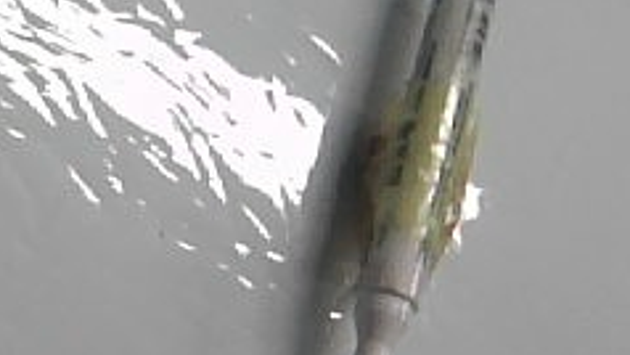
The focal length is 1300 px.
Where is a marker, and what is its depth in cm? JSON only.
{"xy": [422, 162], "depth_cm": 31.2}
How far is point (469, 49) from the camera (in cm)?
32.8
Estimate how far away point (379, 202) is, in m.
0.310
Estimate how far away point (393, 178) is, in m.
0.312
